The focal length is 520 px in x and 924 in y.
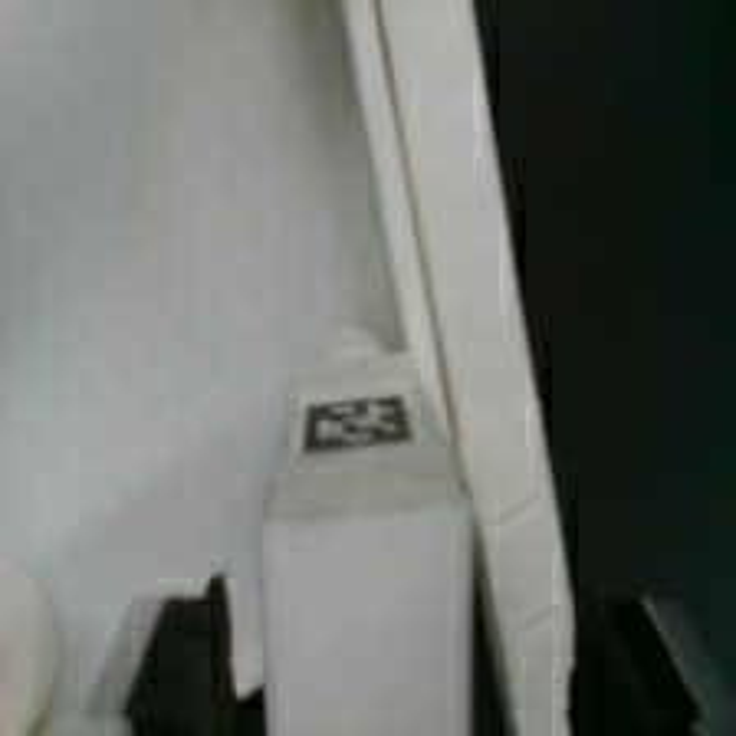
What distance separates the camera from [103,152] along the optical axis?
149 mm

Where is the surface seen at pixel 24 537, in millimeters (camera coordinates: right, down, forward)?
(-107, 30, 160)

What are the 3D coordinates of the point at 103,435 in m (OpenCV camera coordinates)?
(-0.082, 0.012, 0.158)

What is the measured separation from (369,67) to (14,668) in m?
0.136

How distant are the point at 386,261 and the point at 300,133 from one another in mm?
33

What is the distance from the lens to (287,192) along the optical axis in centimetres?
15.4

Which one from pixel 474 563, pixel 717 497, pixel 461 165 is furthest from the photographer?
pixel 717 497

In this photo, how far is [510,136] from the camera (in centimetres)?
15.7

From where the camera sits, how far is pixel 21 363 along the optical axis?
0.154 m

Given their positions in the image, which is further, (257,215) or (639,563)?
(639,563)

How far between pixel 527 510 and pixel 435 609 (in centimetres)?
7.2

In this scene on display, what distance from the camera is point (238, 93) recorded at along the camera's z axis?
14.9 cm

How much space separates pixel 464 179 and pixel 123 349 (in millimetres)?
104

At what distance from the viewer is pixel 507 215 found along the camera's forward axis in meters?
0.160

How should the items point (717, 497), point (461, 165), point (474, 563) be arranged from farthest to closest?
point (717, 497), point (474, 563), point (461, 165)

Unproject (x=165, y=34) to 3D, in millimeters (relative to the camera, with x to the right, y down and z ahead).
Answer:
(-58, -52, 146)

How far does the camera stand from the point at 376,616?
0.262ft

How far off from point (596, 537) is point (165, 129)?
154 millimetres

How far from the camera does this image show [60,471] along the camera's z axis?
0.520 feet

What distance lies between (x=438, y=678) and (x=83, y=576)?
0.130 metres

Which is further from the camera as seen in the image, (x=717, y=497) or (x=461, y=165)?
(x=717, y=497)

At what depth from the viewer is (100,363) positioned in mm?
155

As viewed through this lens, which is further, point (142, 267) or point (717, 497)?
point (717, 497)
